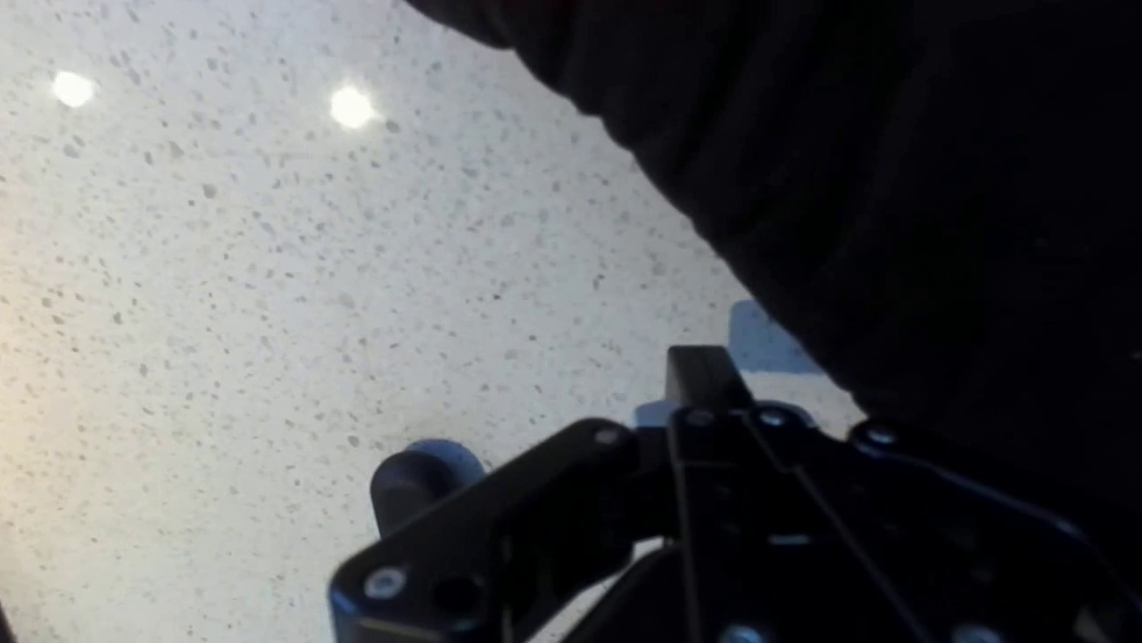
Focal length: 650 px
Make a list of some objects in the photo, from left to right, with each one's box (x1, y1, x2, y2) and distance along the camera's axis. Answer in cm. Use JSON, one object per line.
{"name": "black rounded object", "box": [370, 440, 484, 539], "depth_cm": 21.2}
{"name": "black fabric", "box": [411, 0, 1142, 506], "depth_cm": 12.7}

